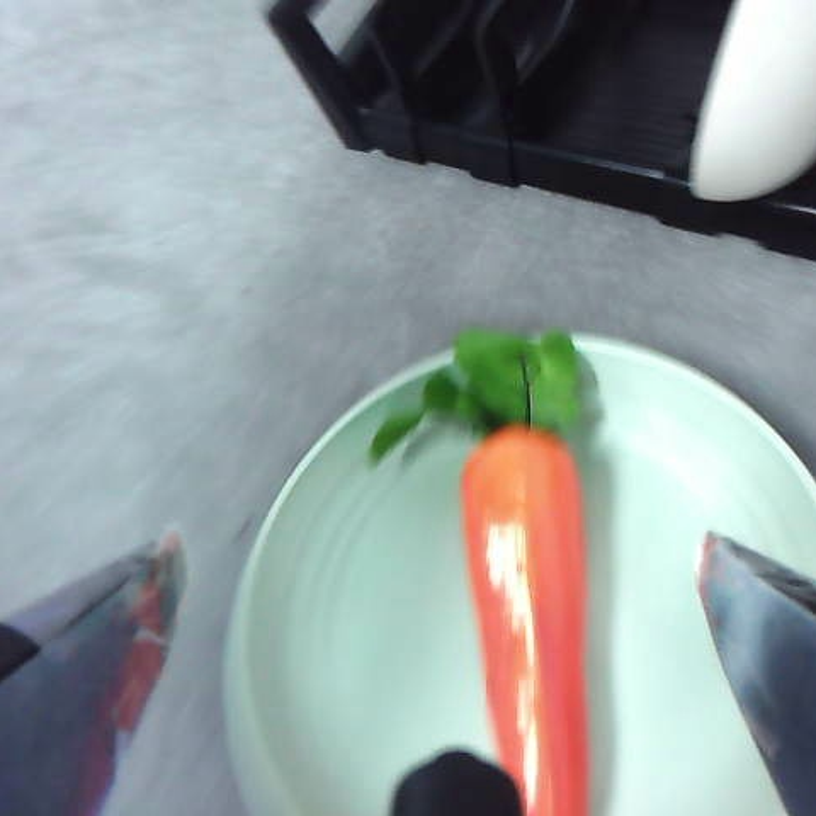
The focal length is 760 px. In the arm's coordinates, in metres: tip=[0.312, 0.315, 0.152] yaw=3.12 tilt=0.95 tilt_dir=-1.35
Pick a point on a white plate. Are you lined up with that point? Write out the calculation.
White plate: pixel (354, 662)
Where the gripper would land if lowered vertically: (549, 671)
Error right in the image: about -0.074 m
Error up in the image: about 0.013 m
Image right, in the arm's axes = (cos(yaw), sin(yaw)) = (cos(3.12), sin(3.12)) = (-1.000, 0.022)
Image up, in the arm's axes = (-sin(yaw), cos(yaw)) = (-0.022, -1.000)
Move = error right * image right + error up * image up = -0.074 * (-1.000, 0.022) + 0.013 * (-0.022, -1.000) = (0.074, -0.015) m
Target = tip + move = (0.312, 0.315) + (0.074, -0.015) = (0.386, 0.300) m
Distance to move = sqrt(0.074^2 + (-0.015)^2) = 0.076 m
Lined up (within 0.02 m)? 0.076 >= 0.02, so no
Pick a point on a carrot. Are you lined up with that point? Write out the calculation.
Carrot: pixel (517, 395)
Where the gripper would land if lowered vertically: (549, 671)
Error right in the image: about -0.005 m
Error up in the image: about 0.088 m
Image right, in the arm's axes = (cos(yaw), sin(yaw)) = (cos(3.12), sin(3.12)) = (-1.000, 0.022)
Image up, in the arm's axes = (-sin(yaw), cos(yaw)) = (-0.022, -1.000)
Move = error right * image right + error up * image up = -0.005 * (-1.000, 0.022) + 0.088 * (-0.022, -1.000) = (0.003, -0.088) m
Target = tip + move = (0.312, 0.315) + (0.003, -0.088) = (0.315, 0.227) m
Distance to move = sqrt(0.003^2 + (-0.088)^2) = 0.088 m
Lined up (within 0.02 m)? 0.088 >= 0.02, so no
